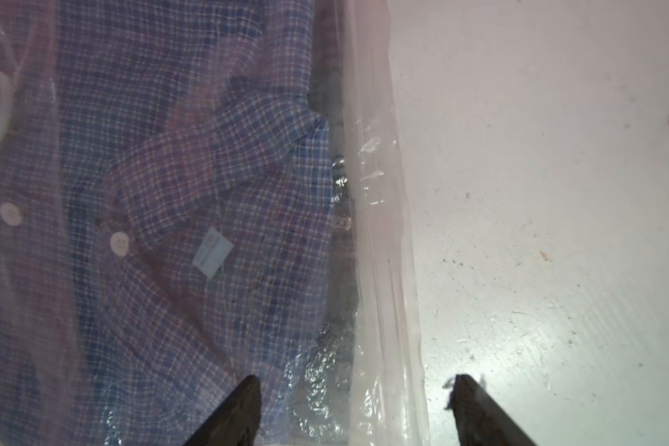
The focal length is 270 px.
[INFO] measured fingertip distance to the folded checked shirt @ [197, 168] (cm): 13.4
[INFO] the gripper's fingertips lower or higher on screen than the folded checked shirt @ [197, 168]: lower
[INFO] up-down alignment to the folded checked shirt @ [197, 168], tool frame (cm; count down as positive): -5.3
